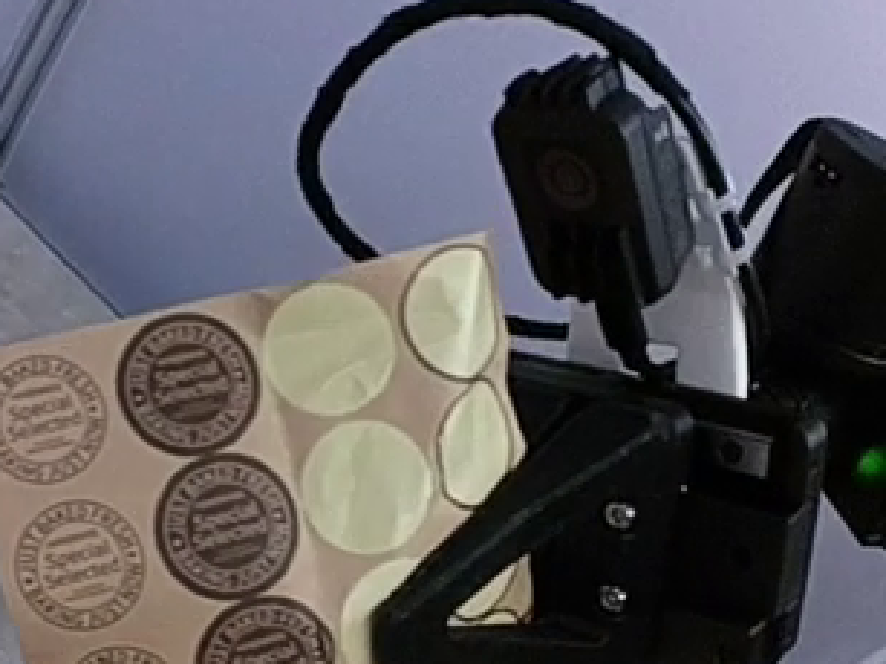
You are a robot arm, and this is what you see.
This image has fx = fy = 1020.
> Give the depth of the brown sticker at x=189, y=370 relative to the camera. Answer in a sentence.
Relative to the camera, the brown sticker at x=189, y=370 sits at a depth of 18.8 centimetres.
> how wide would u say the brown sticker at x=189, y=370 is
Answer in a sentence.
The true width of the brown sticker at x=189, y=370 is 2.5 centimetres.
